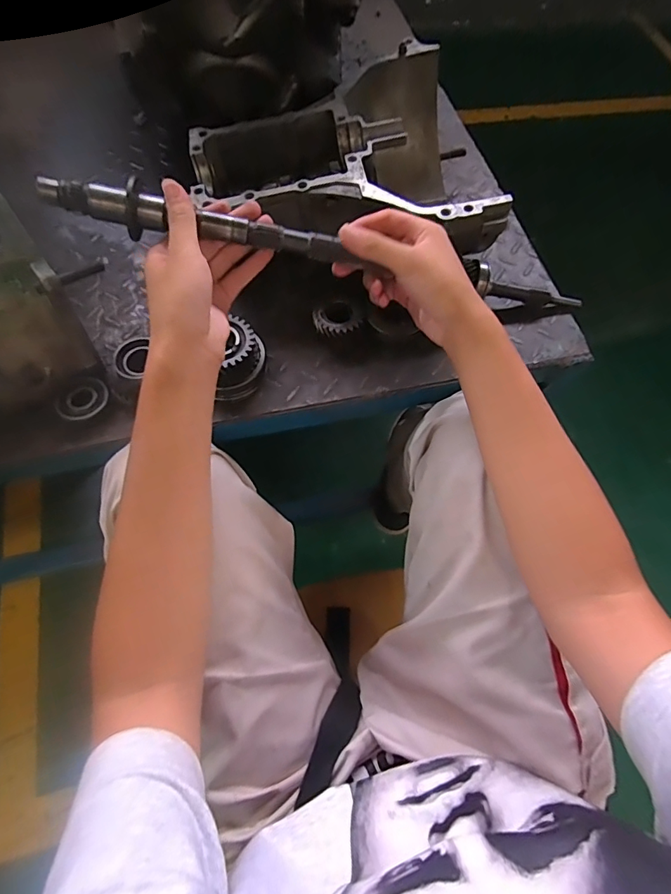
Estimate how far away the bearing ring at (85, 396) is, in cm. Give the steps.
Edges: (61, 418), (104, 381)
Actual span ≈ 5.6 cm
Span in the image = √((104 - 61)² + (418 - 381)²) = 57 px
Focal length ≈ 440 px
Distance from the camera = focal length × actual span / span in the image = 440 × 5.6 / 57 = 43.2 cm
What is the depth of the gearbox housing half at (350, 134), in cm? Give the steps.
Edges: (192, 194), (511, 196)
Actual span ≈ 36.1 cm
Span in the image = √((511 - 192)² + (196 - 194)²) = 319 px
Distance from the camera = focal length × actual span / span in the image = 440 × 36.1 / 319 = 49.8 cm
